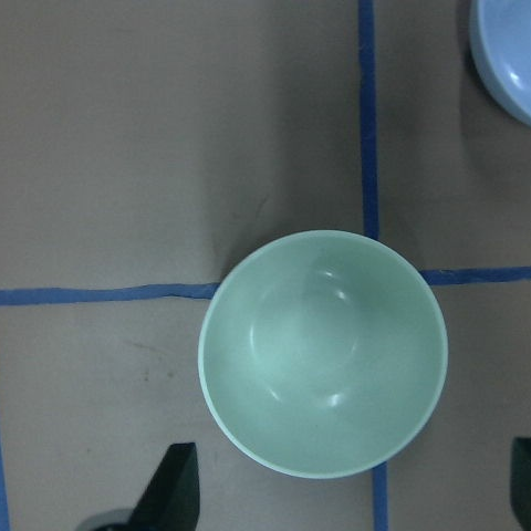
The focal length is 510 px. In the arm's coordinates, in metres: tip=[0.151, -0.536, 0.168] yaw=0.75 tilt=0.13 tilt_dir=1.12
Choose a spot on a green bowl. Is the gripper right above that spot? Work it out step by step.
Green bowl: pixel (322, 349)
Going straight down, the gripper lands at: (302, 343)
Error right in the image ≈ 0.012 m
Error up in the image ≈ -0.005 m
Image right, in the arm's axes = (cos(yaw), sin(yaw)) = (cos(0.75), sin(0.75)) = (0.732, 0.682)
Image up, in the arm's axes = (-sin(yaw), cos(yaw)) = (-0.682, 0.732)
Move = error right × image right + error up × image up = 0.012 × (0.732, 0.682) + (-0.005) × (-0.682, 0.732) = (0.012, 0.005) m
Goal = tip + move = (0.151, -0.536) + (0.012, 0.005) = (0.163, -0.531) m
Distance to move = √(0.012² + 0.005²) = 0.013 m
Lined up (within 0.02 m)? 0.013 < 0.02, so yes
